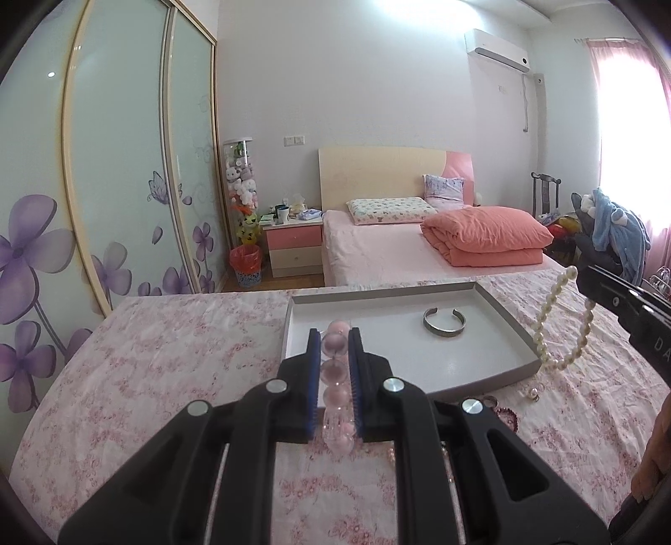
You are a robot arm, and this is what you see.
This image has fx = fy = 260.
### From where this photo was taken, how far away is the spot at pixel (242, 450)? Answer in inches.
Roughly 1.8 in from the viewpoint.

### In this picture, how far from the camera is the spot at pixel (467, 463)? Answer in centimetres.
Its depth is about 4.4 cm.

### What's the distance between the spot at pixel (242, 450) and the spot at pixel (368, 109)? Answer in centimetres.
240.2 cm or so.

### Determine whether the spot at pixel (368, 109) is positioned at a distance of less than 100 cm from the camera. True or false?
False.

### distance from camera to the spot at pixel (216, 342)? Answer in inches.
Approximately 13.8 in.

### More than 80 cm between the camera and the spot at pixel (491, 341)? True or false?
False.

